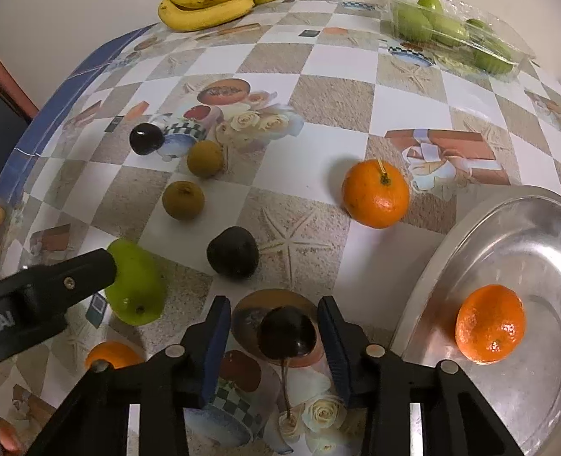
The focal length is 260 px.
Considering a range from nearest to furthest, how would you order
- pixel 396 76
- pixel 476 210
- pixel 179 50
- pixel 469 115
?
pixel 476 210, pixel 469 115, pixel 396 76, pixel 179 50

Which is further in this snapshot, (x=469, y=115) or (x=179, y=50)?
(x=179, y=50)

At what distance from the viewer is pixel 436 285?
0.094m

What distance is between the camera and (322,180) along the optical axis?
0.515ft

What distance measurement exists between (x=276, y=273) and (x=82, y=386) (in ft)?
0.360

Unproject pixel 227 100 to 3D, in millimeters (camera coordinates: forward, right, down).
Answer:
(202, -45, -112)

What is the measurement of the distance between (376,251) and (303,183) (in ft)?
0.199

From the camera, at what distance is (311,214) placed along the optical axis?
0.491 feet

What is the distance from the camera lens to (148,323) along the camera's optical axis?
0.137m

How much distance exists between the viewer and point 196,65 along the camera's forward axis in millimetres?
241

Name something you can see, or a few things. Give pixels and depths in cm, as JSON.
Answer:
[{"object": "green mango", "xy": [137, 284], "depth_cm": 11.8}, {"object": "dark cherry-like fruit", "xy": [285, 333], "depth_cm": 10.7}, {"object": "dark plum", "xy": [233, 252], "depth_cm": 12.6}]

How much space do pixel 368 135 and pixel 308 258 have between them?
9.7 cm

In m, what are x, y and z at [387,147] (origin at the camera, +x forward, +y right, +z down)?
(0.159, 0.073, -0.055)

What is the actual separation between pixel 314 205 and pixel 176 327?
11.0 centimetres

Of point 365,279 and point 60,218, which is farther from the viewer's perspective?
point 60,218

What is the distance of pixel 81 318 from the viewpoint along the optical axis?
14.5 centimetres

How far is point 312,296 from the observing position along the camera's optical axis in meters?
0.132

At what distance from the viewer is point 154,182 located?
0.181 meters
